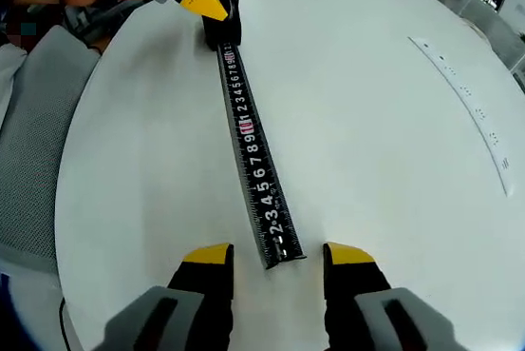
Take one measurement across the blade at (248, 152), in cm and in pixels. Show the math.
True span: about 2.6 cm
Edges: (235, 157), (268, 146)
Span in the image = sqrt((268 - 235)^2 + (157 - 146)^2) = 35 px
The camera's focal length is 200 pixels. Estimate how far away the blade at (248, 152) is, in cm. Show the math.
Distance from the camera = focal length * true span / span in the image = 200 * 2.6 / 35 = 14.9 cm
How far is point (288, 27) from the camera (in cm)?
24.3
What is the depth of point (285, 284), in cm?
11.4
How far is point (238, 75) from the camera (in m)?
0.182
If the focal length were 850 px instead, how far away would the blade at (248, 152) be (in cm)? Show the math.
Distance from the camera = focal length * true span / span in the image = 850 * 2.6 / 35 = 63.1 cm
